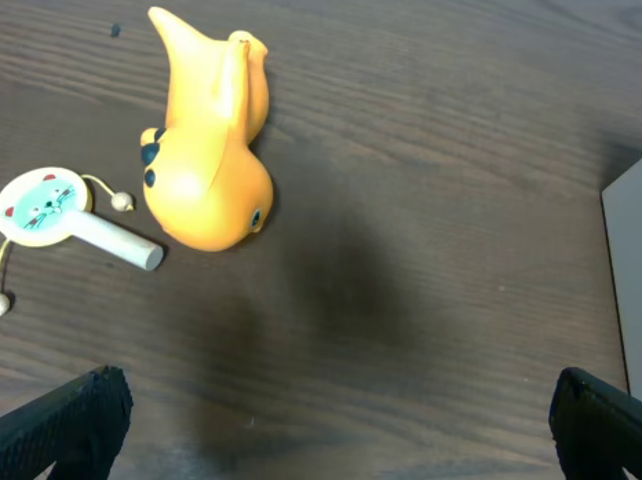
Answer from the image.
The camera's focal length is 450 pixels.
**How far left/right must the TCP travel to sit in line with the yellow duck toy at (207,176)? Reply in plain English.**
Taken left-right from the claw, the yellow duck toy is located 6.1 centimetres left.

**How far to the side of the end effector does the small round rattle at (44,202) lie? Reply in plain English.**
The horizontal offset in the image from the tool tip to the small round rattle at (44,202) is 16.6 centimetres left.

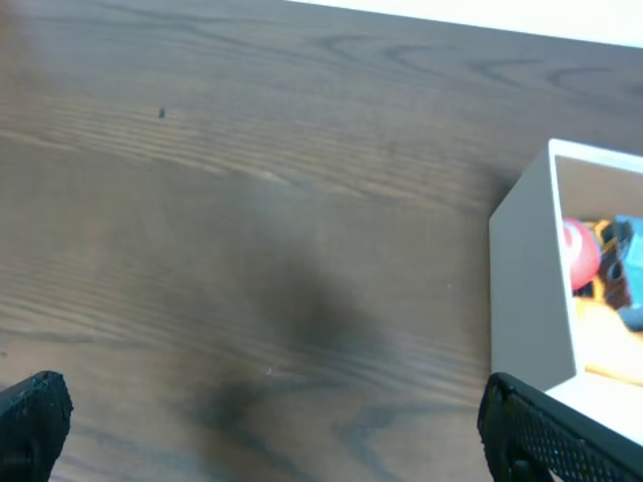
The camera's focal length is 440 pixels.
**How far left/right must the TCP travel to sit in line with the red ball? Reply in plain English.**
Taken left-right from the claw, the red ball is located 22.6 centimetres right.

